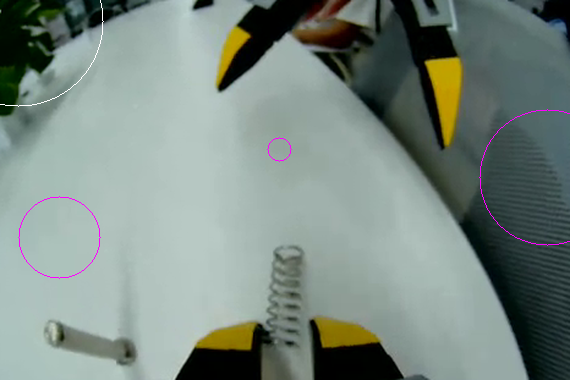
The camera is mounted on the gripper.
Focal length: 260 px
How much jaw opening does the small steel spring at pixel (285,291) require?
Around 1.8 centimetres
